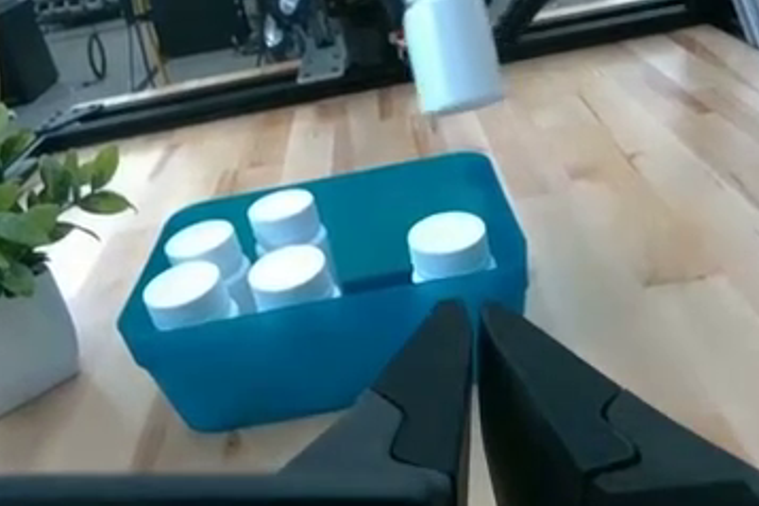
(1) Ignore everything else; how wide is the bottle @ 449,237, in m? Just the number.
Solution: 0.034
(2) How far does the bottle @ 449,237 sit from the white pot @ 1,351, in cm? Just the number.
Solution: 24.2
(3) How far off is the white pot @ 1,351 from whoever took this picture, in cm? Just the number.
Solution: 35.4
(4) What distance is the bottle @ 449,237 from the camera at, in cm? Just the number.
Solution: 31.0
